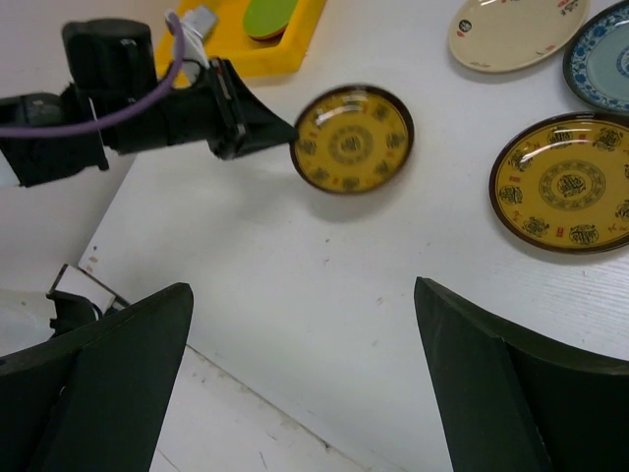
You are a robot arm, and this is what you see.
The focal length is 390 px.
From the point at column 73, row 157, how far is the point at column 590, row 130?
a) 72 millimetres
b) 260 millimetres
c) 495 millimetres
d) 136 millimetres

c

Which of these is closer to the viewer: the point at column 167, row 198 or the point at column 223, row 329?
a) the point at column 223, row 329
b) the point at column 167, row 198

a

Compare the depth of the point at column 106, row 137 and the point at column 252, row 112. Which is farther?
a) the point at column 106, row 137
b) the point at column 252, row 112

b

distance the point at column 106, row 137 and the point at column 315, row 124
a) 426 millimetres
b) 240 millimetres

b

